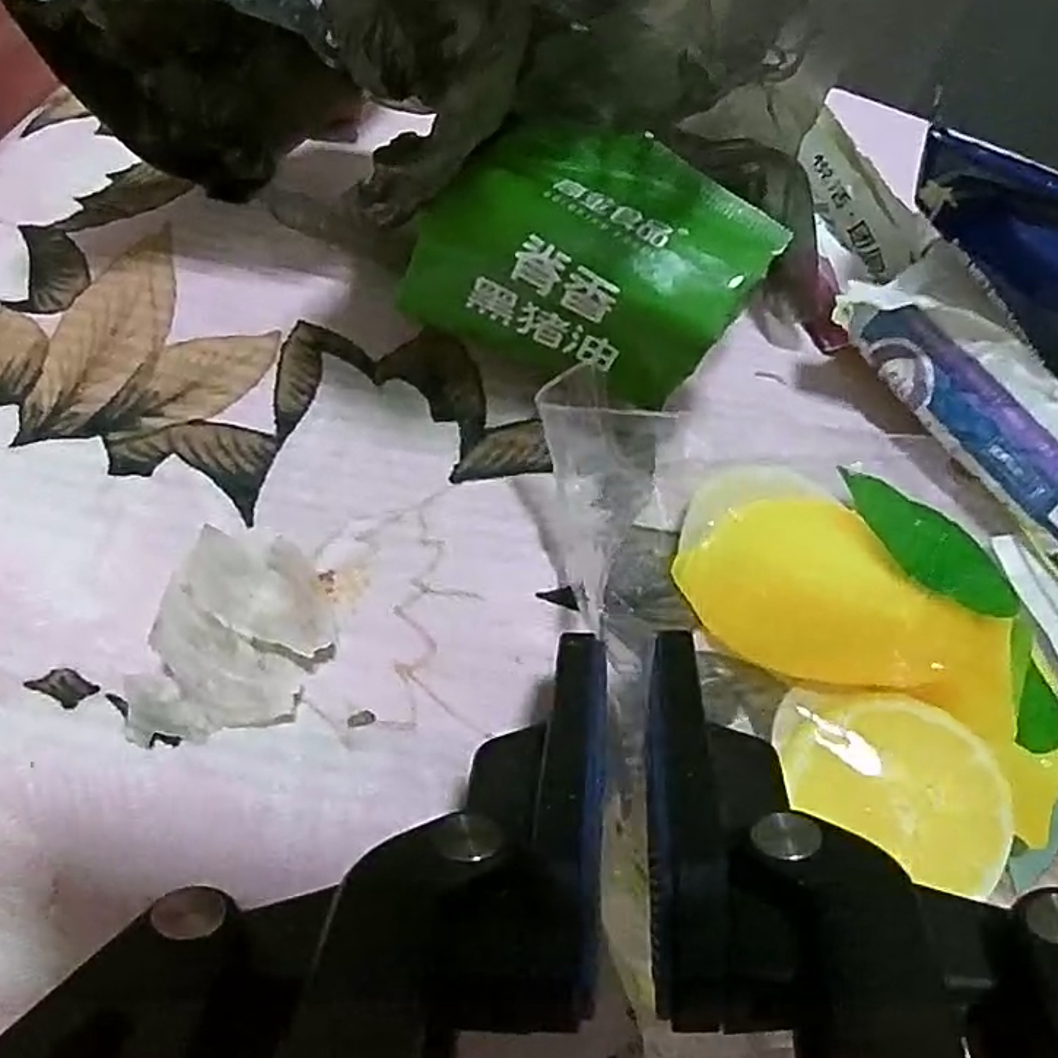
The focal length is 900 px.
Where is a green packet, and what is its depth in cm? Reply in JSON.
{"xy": [564, 248], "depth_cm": 14.3}
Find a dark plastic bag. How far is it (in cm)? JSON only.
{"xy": [199, 57], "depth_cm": 13.9}
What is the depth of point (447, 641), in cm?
12.9
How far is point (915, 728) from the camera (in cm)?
12.3
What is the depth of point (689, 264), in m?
0.144
